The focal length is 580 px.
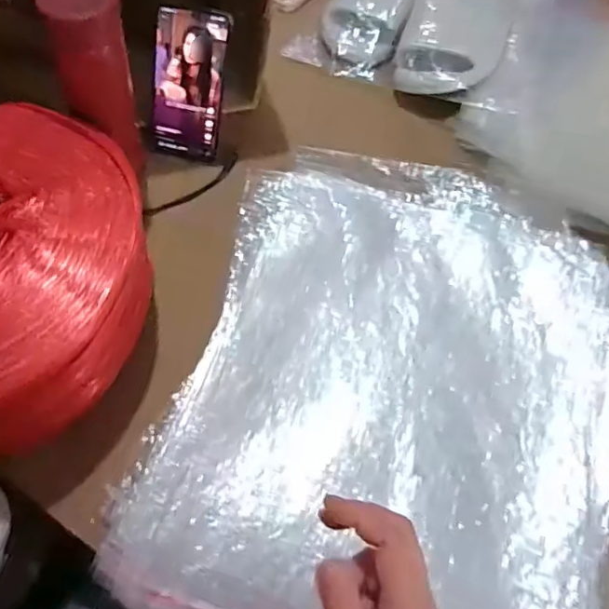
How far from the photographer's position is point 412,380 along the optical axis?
1.701 feet

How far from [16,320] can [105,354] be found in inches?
3.62

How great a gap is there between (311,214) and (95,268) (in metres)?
0.221

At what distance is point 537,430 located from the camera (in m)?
0.512

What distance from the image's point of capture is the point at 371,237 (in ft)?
1.856

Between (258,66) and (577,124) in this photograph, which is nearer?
(258,66)

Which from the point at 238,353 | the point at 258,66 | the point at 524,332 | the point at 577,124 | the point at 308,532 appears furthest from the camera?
the point at 577,124

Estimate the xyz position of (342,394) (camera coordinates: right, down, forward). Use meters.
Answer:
(0.026, 0.071, 0.504)

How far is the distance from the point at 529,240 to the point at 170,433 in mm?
372

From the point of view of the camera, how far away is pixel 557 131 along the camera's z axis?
29.83 inches

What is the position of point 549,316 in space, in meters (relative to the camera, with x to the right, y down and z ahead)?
(0.207, 0.006, 0.555)

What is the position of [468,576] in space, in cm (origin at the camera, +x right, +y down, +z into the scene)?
(10.9, 18.8, 45.7)

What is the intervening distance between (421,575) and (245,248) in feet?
0.952

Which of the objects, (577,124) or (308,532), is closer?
(308,532)

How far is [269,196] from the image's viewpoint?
56.1 cm

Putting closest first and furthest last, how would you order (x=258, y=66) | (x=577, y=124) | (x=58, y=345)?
(x=58, y=345)
(x=258, y=66)
(x=577, y=124)

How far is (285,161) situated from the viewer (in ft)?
2.138

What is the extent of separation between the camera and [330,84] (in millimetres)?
738

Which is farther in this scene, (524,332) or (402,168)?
(402,168)

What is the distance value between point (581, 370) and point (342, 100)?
1.370 ft

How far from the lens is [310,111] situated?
29.41 inches

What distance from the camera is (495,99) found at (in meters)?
0.681

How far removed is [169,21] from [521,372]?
45.4 centimetres
